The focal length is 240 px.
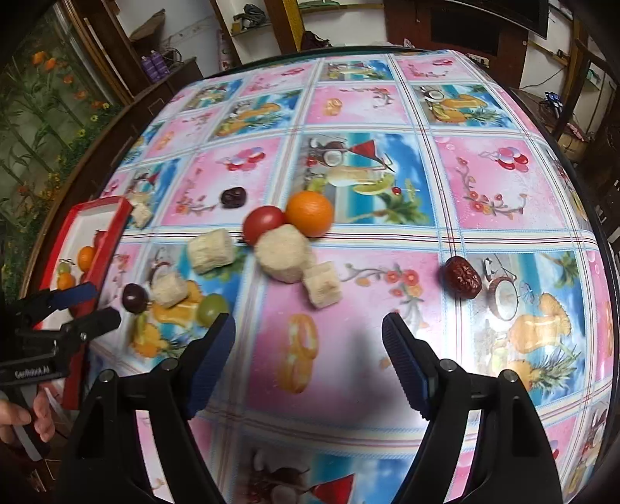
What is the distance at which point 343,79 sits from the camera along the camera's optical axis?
0.305m

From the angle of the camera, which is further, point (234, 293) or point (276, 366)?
point (234, 293)

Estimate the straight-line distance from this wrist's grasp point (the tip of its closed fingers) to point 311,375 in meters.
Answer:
0.039

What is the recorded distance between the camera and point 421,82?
26.2 cm

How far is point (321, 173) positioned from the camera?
0.685ft

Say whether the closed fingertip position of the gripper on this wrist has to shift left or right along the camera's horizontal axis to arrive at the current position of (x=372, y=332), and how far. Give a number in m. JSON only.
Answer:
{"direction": "right", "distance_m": 0.040}

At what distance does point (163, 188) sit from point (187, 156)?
0.195 feet

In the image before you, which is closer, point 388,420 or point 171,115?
point 388,420

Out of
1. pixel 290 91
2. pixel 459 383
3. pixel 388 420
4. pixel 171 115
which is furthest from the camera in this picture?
pixel 171 115

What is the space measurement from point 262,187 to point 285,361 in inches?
6.11

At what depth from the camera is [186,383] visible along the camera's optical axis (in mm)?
65

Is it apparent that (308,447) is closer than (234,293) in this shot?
Yes

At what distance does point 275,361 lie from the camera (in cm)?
14.4

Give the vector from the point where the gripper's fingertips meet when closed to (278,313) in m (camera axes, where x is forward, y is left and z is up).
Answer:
(0.030, 0.021, -0.003)

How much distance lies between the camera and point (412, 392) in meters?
0.072

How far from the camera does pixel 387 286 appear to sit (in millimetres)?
152

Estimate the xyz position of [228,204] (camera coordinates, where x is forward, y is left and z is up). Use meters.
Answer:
(0.206, 0.072, 0.047)

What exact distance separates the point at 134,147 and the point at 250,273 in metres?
0.418

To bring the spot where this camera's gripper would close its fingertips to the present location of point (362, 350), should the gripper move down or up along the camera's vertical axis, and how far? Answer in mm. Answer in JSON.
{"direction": "down", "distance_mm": 22}

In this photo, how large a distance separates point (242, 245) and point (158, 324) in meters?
0.105

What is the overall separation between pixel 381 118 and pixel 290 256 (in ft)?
0.678

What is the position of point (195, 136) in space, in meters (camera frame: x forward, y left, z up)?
(0.308, 0.173, 0.184)

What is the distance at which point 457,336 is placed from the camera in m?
0.125

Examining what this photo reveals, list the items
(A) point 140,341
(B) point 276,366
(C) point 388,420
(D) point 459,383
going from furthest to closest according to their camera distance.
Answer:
(A) point 140,341 > (B) point 276,366 > (C) point 388,420 > (D) point 459,383

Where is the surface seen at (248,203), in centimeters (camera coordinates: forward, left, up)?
(21.1, 5.4, 4.8)

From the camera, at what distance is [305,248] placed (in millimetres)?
149

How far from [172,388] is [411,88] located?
1.318 feet
